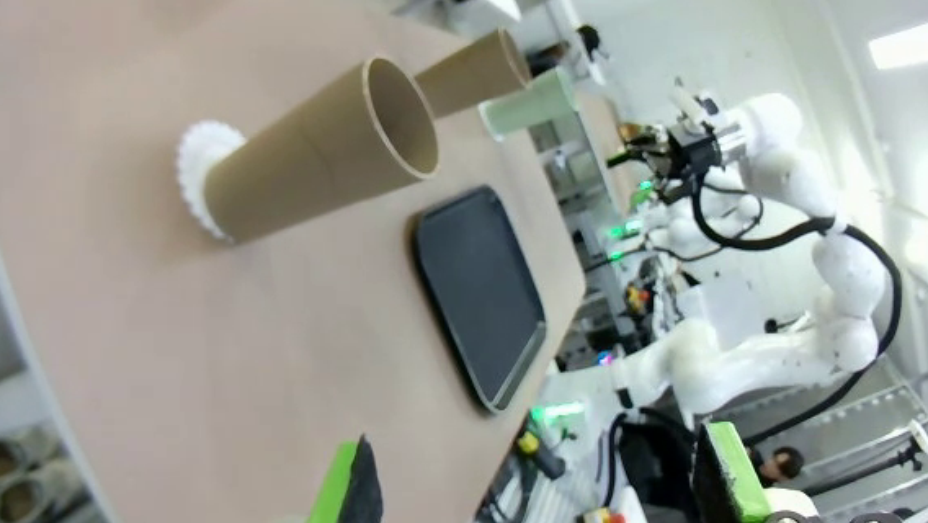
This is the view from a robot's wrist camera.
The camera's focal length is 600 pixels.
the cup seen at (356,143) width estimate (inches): 3
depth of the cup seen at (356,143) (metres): 0.34
